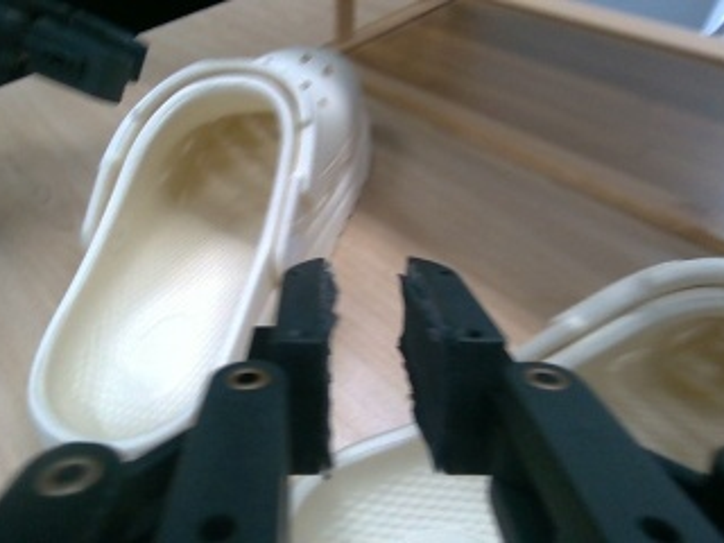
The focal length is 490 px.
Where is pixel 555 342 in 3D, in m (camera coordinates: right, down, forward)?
(0.052, 0.019, 0.138)

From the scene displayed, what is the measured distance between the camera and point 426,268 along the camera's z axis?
104 millimetres

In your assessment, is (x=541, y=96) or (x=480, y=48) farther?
(x=480, y=48)

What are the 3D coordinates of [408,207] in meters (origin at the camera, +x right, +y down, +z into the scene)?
(0.027, -0.038, 0.294)

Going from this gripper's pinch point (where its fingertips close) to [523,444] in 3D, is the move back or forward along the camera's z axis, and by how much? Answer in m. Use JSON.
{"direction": "back", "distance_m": 0.047}

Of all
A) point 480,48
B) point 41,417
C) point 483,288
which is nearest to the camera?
point 41,417

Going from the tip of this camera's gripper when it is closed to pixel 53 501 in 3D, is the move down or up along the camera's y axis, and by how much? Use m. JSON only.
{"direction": "down", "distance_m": 0.018}

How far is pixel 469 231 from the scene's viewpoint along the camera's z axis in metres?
0.280

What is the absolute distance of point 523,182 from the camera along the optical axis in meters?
0.307

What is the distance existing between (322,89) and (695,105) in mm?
270

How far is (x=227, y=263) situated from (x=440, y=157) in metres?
0.155

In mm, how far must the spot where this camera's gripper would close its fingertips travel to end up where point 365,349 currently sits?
120

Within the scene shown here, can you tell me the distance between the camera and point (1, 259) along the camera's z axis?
10.48 inches

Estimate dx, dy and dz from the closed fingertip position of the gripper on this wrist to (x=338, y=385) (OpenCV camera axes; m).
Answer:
(-0.011, 0.044, 0.104)

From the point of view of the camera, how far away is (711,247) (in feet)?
0.879

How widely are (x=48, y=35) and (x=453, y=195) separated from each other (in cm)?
22.1

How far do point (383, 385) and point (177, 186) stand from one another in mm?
166

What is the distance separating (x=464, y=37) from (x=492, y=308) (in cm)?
29.1

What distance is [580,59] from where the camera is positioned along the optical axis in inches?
15.82

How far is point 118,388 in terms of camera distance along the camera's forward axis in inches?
8.42

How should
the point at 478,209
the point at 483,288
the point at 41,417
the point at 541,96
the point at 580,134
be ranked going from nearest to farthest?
the point at 41,417, the point at 483,288, the point at 478,209, the point at 580,134, the point at 541,96

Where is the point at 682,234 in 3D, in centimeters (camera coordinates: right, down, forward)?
(17.0, -2.0, 27.4)

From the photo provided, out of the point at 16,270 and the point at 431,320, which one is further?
the point at 16,270

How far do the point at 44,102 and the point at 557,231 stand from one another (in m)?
0.397

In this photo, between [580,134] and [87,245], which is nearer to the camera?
[87,245]

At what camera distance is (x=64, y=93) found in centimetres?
38.8

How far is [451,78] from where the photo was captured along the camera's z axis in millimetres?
385
